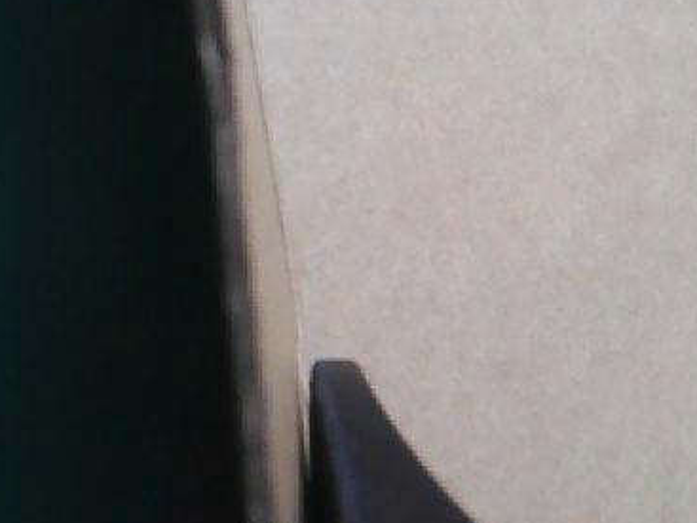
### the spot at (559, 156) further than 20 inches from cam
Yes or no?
No

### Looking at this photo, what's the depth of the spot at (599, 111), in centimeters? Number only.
26.0

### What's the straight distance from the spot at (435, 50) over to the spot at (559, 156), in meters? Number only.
0.045

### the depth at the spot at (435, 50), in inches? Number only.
9.3

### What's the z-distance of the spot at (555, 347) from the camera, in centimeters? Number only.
24.3

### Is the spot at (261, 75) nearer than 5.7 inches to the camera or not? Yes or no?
No

